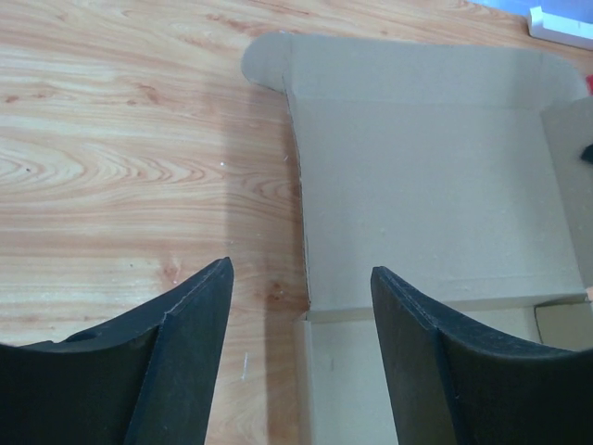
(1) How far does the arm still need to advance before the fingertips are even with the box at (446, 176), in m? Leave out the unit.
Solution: 0.181
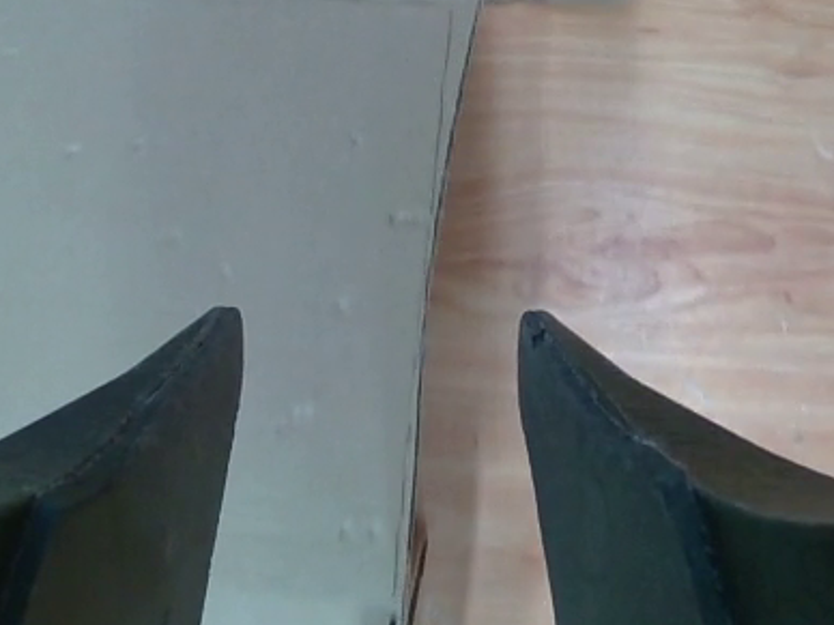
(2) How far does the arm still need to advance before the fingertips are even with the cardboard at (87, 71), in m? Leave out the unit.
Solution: 0.140
